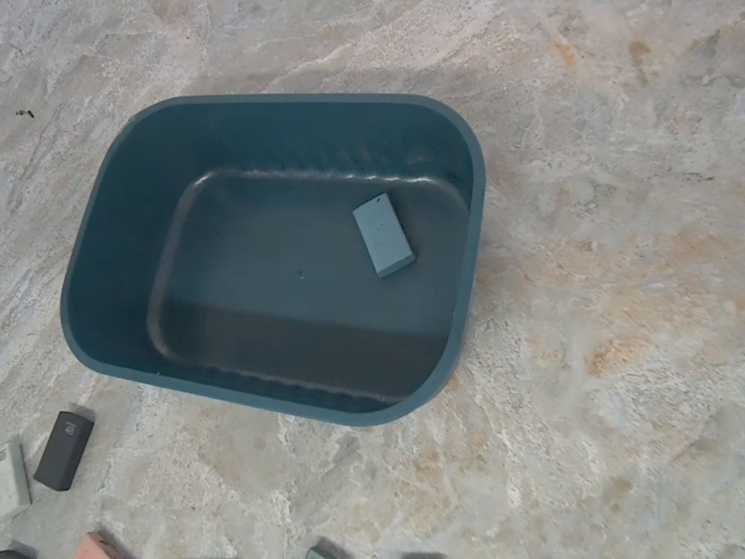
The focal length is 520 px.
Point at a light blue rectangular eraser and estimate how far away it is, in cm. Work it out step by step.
Position in the image: (390, 252)
Edge pixels: (368, 201), (397, 269)
Span in the image = sqrt((397 - 368)**2 + (269 - 201)**2) = 74 px
Real span ~ 4.7 cm
Distance = focal length * real span / span in the image = 520 * 4.7 / 74 = 33.0 cm
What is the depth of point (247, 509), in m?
0.314
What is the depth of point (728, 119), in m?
0.296
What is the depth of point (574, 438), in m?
0.275
